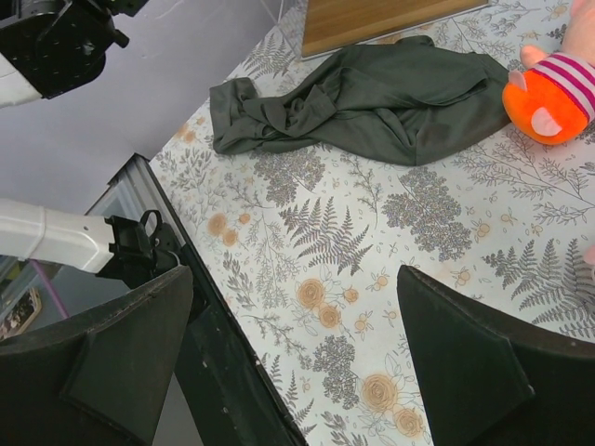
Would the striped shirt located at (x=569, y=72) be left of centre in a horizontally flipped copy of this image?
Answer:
yes
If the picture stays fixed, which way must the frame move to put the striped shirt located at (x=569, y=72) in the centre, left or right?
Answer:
right
